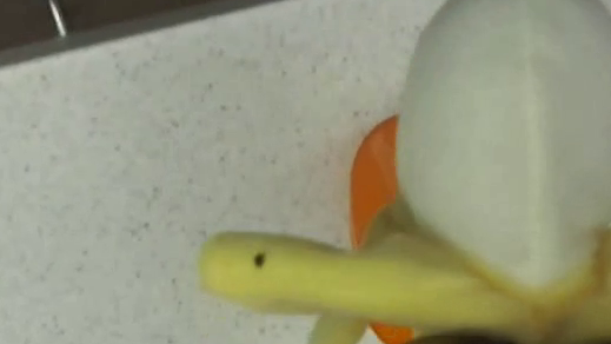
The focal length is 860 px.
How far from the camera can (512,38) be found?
145 mm

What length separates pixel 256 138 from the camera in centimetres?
32.5

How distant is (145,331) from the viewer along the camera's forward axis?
352mm

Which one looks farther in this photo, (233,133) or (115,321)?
(115,321)

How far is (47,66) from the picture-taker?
0.305 metres

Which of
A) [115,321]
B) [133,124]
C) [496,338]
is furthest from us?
[115,321]

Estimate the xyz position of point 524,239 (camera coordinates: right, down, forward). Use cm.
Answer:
(3.6, 1.1, 14.0)

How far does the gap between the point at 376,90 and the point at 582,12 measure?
17.7 centimetres

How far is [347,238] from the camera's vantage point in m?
0.348

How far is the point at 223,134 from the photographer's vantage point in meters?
0.323

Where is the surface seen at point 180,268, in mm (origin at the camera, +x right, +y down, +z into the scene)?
(-49, 38, 342)

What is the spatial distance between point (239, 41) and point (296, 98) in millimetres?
29

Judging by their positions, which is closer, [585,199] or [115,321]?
[585,199]

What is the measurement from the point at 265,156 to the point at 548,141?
196 millimetres

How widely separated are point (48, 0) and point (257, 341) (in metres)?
0.186

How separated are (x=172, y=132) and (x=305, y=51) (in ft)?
0.187

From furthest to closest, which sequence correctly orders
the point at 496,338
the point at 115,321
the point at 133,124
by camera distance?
the point at 115,321 > the point at 133,124 > the point at 496,338

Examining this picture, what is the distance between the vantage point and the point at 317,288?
0.470 feet

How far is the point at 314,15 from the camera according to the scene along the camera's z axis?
1.019 feet

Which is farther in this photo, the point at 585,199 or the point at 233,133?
the point at 233,133

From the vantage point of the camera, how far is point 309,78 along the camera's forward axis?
31.9cm

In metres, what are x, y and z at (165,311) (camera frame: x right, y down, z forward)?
(-0.056, 0.057, 0.349)

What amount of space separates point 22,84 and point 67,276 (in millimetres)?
78
